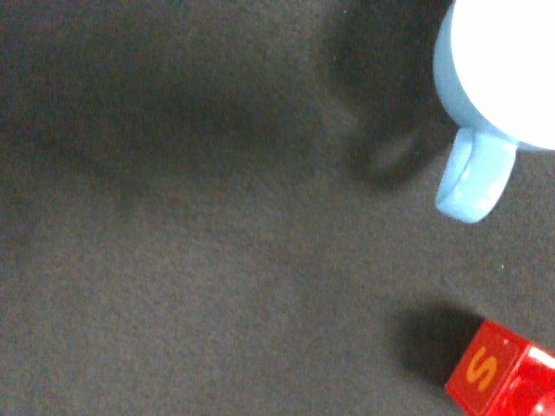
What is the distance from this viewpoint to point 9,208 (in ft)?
0.67

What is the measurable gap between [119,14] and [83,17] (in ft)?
0.04

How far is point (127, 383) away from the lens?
20.4cm

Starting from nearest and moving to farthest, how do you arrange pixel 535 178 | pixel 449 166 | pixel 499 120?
pixel 499 120
pixel 449 166
pixel 535 178

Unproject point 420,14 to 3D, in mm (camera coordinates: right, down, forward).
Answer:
(53, -74, 201)

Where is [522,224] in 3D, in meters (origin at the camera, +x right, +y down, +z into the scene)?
(0.091, 0.006, 0.199)

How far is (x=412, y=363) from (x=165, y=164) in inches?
4.76

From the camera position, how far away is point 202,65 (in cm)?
20.2

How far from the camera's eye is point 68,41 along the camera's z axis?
0.20m

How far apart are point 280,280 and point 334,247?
0.02 metres

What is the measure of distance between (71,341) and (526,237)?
17.7cm

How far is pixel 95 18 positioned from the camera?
20.3cm

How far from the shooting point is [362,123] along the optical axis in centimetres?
20.1

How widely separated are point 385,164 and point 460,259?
0.05 meters

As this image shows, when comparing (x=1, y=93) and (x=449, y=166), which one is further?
(x=1, y=93)

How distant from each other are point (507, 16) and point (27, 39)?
16.9cm

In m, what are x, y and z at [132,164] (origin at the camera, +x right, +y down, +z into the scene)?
(-0.056, -0.017, 0.203)

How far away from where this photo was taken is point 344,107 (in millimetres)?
201

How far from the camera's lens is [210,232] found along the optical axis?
0.665 feet

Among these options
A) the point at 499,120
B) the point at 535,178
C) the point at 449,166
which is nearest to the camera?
the point at 499,120

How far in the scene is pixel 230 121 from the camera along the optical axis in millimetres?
202

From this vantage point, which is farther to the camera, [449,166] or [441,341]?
[441,341]
